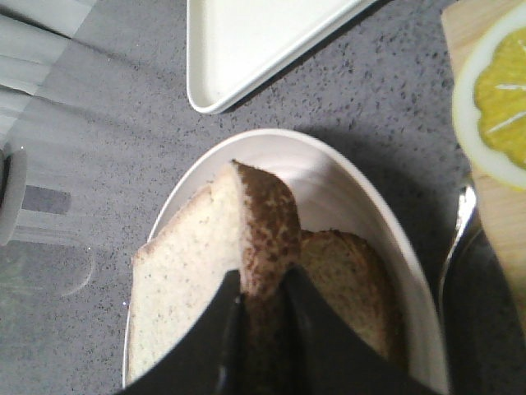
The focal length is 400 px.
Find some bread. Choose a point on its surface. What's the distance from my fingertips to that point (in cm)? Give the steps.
Where the fingertips would meet: at (270, 299), depth ≈ 11.7 cm
Bread: at (343, 267), depth ≈ 14.1 cm
Ahead = object depth − fingertip depth = 14.1 − 11.7 = 2.4 cm
Right of the fingertips ≈ 2.6 cm
Down from the fingertips ≈ -0.4 cm
Total distance = √(ahead² + right² + down²) = √(2.4² + 2.6² + (-0.4)²) = 3.6 cm
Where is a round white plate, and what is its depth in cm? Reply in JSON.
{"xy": [334, 195], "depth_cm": 16.7}
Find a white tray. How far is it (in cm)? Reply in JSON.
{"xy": [242, 41], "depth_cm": 26.7}
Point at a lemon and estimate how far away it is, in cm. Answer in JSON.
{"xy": [490, 84], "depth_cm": 12.3}
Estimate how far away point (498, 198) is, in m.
0.116
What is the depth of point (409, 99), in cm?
16.4
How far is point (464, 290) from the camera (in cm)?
13.1
